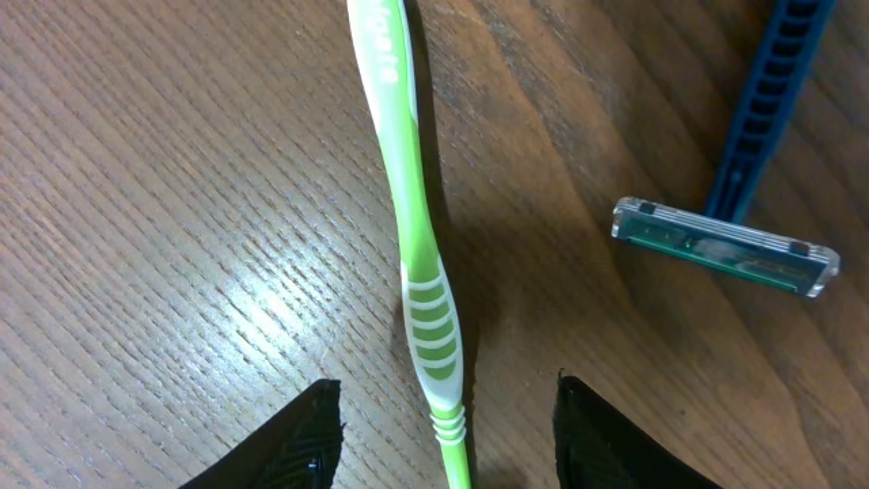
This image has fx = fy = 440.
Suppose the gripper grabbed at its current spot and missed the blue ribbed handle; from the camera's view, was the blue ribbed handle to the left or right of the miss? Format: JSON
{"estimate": "right"}
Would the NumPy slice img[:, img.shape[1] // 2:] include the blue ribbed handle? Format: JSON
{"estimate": "yes"}
